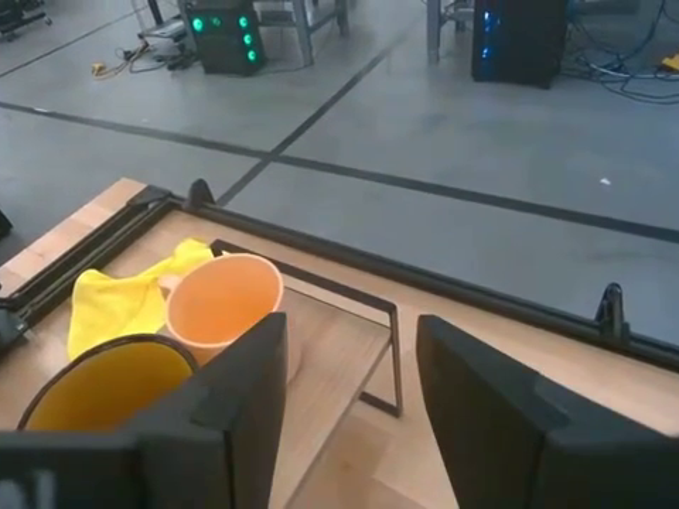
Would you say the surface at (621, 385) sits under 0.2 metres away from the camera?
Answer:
no
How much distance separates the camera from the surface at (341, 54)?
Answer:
~3.87 metres
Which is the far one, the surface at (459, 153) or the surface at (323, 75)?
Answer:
the surface at (323, 75)
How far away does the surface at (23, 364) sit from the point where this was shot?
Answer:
~0.61 metres
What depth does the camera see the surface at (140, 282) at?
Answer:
~0.66 metres
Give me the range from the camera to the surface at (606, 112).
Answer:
~2.69 metres
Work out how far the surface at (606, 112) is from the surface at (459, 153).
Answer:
~0.90 metres
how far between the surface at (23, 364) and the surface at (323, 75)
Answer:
~3.40 metres
